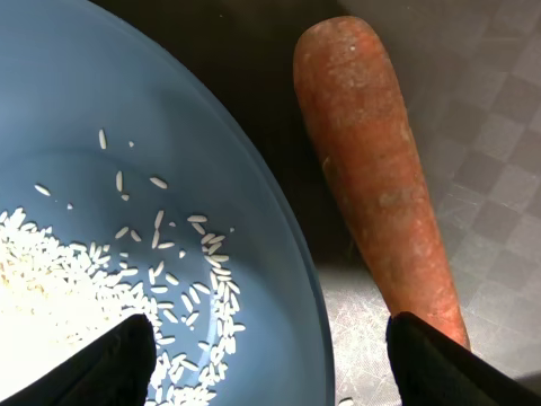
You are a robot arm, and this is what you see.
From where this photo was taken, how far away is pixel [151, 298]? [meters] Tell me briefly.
Pixel [151, 298] lies at roughly 0.138m from the camera.
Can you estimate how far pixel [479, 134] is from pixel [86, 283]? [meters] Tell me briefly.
In the real scene, pixel [86, 283] and pixel [479, 134] are separated by 0.150m, point to point.
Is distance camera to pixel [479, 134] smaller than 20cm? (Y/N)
Y
